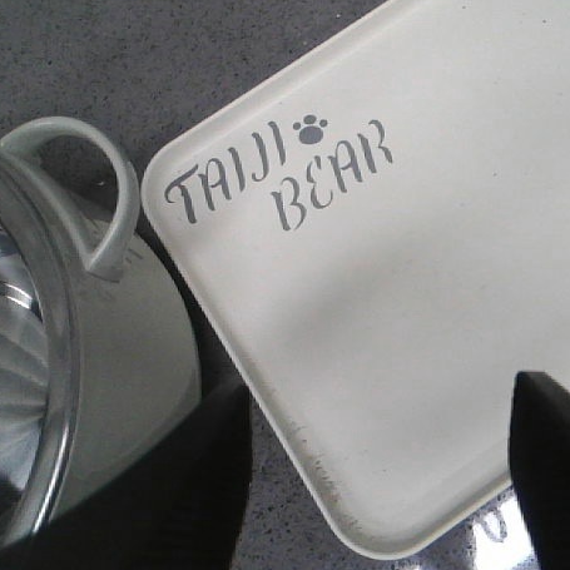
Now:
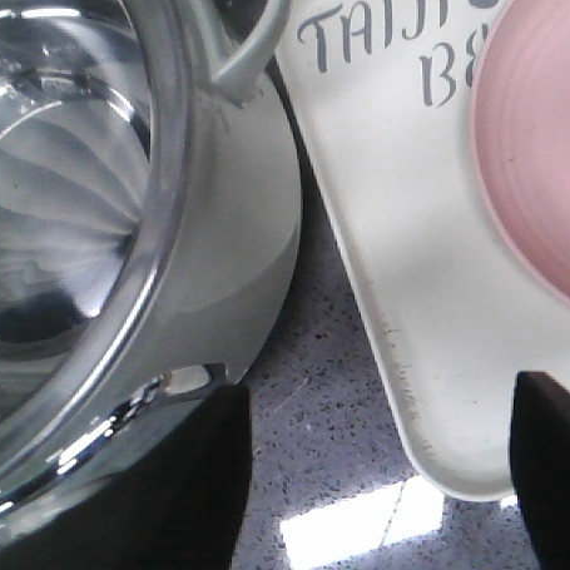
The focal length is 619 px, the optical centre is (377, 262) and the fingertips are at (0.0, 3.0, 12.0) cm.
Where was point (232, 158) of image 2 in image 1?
[117, 323]
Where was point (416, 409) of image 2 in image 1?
[337, 491]
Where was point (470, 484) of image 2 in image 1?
[397, 544]
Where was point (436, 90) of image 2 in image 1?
[290, 217]
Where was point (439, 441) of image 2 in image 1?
[362, 514]
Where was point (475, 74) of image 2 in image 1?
[318, 197]
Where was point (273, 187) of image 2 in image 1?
[162, 335]
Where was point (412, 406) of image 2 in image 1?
[333, 490]
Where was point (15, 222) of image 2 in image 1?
out of view
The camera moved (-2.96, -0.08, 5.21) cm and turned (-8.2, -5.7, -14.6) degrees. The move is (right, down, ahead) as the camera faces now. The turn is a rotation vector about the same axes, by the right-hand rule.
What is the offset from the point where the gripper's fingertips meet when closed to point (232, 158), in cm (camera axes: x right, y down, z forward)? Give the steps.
Match in image 1: (117, 323)
Lens distortion: small
Without the rotation = (117, 323) rotated by (8.2, 5.7, 14.6) degrees = (190, 177)
Disparity in x = 190 - 232 = -42 px
Pixels from centre = 190 - 377 = -187 px
Depth = (focal length · move right - pixels from centre · move ahead) / disparity = (619 · (-2.96) - (-187) · 5.21) / (-42) = (-1832.24 - (-974.27)) / (-42) = -857.97 / (-42) = 20.4 cm
Right of the camera = (x - centre x) · depth / focal length = (232 - 377) · 20.4 / 619 = -4.8 cm
Down from the camera = (y - centre y) · depth / focal length = (158 - 262) · 20.4 / 619 = -3.4 cm
Offset = (right, down, depth) - fingertips = (-4.8, -3.4, 20.4) - (0.0, 3.0, 12.0) = (-4.8, -6.4, 8.4) cm
Between the fingers? no
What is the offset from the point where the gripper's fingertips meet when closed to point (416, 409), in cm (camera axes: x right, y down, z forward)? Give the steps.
Match in image 1: (337, 491)
Lens distortion: small
Without the rotation = (337, 491) rotated by (8.2, 5.7, 14.6) degrees = (355, 386)
Disparity in x = 355 - 416 = -61 px
Pixels from centre = 355 - 377 = -22 px
Depth = (focal length · move right - pixels from centre · move ahead) / disparity = (619 · (-2.96) - (-22) · 5.21) / (-61) = (-1832.24 - (-114.62)) / (-61) = -1717.62 / (-61) = 28.2 cm
Right of the camera = (x - centre x) · depth / focal length = (416 - 377) · 28.2 / 619 = 1.8 cm
Down from the camera = (y - centre y) · depth / focal length = (409 - 262) · 28.2 / 619 = 6.7 cm
Offset = (right, down, depth) - fingertips = (1.8, 6.7, 28.2) - (0.0, 3.0, 12.0) = (1.8, 3.7, 16.2) cm
Between the fingers? no
